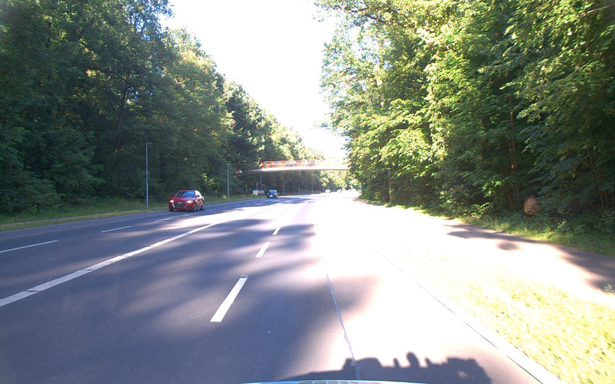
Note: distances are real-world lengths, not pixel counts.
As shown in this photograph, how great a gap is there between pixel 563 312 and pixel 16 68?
74.6 feet

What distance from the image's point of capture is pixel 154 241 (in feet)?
48.5

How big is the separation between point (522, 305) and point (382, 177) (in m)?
52.0

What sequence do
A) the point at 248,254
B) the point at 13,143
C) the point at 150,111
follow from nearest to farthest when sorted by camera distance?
the point at 248,254
the point at 13,143
the point at 150,111

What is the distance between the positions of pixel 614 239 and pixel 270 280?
993cm

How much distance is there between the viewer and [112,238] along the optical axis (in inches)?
615

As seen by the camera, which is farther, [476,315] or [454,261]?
[454,261]

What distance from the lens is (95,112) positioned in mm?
49434

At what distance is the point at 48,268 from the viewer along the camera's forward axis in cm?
984

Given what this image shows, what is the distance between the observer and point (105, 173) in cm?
4788

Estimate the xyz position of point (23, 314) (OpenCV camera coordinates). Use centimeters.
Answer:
(-349, 144, 624)

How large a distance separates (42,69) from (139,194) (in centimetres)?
2321

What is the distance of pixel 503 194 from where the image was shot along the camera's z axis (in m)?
21.8

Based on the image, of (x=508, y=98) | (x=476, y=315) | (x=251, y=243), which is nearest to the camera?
(x=476, y=315)

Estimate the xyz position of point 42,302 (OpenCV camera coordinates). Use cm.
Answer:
(-366, 147, 700)

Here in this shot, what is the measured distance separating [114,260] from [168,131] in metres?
36.0

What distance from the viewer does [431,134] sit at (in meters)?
29.6

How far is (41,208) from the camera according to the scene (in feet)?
99.3

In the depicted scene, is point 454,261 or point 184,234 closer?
point 454,261

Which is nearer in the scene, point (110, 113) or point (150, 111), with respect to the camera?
point (150, 111)

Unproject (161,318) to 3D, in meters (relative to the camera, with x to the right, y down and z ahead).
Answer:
(-1.80, 1.48, 6.17)

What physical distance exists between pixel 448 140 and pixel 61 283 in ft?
55.4

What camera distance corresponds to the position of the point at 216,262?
11.0 m
